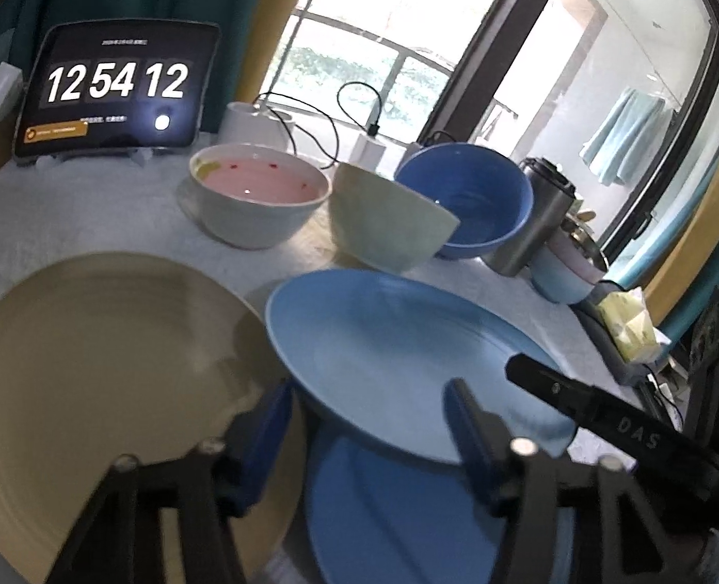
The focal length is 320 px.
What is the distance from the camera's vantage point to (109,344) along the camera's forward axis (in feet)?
0.441

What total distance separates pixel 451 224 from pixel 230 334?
17.7 cm

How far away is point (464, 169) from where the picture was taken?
380 millimetres

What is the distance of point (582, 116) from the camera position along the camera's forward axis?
168.3 centimetres

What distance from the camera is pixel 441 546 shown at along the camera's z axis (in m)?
0.121

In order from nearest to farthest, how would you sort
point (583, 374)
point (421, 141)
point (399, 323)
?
point (399, 323)
point (583, 374)
point (421, 141)

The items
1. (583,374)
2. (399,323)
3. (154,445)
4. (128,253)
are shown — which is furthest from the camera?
(583,374)

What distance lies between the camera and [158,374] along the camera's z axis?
0.458 feet

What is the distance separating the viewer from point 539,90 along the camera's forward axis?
1629mm

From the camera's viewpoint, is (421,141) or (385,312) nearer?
(385,312)

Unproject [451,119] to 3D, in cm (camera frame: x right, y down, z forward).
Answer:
(16.9, -32.2, 50.7)

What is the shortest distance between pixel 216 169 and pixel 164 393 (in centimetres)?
19.8

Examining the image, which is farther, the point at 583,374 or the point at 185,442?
the point at 583,374

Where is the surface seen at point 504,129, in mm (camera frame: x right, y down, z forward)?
(1077, -1233, 1971)

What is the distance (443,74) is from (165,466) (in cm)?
225.2

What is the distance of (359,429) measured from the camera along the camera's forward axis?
0.103 m

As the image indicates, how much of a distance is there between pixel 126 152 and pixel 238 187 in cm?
16.7

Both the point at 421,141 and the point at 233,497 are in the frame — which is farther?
the point at 421,141

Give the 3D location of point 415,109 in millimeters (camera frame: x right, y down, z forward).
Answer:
(366, -1230, 1844)

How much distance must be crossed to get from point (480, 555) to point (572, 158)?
273.3 centimetres

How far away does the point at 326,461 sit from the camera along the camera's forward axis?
0.418 feet

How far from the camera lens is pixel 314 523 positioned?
0.102m

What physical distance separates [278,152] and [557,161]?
253.2cm
